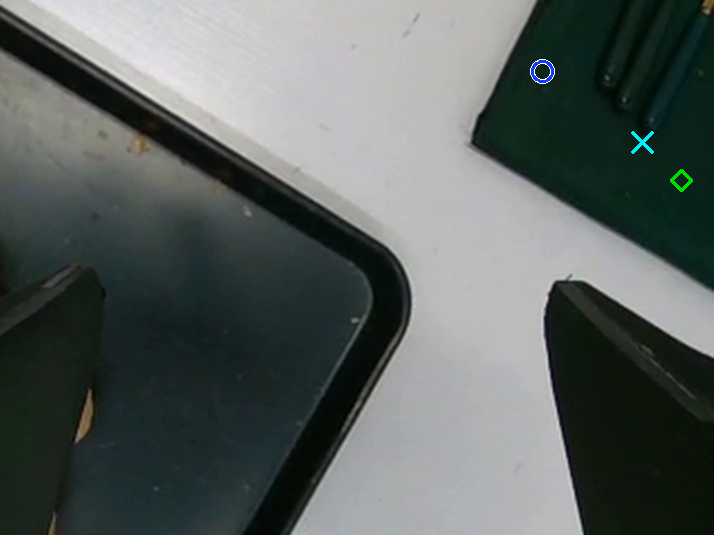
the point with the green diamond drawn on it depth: 521 millimetres
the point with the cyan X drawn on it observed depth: 512 millimetres
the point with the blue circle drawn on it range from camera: 489 millimetres
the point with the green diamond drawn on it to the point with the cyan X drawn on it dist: 35 millimetres
